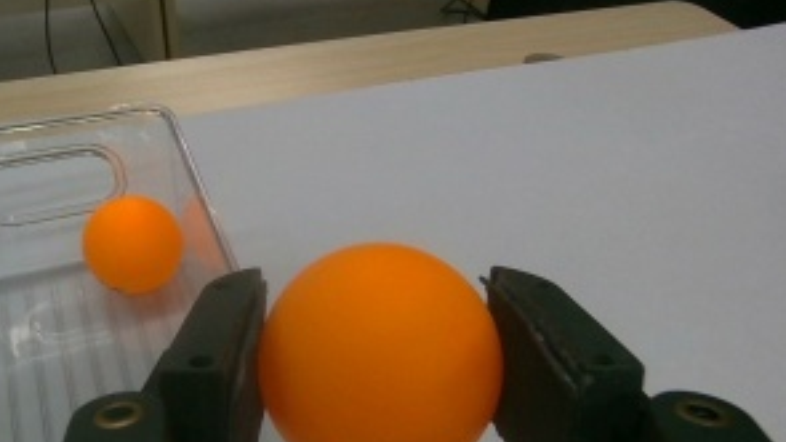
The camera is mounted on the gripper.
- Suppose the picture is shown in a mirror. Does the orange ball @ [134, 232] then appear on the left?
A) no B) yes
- A) no
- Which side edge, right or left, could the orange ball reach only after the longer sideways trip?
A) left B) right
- B) right
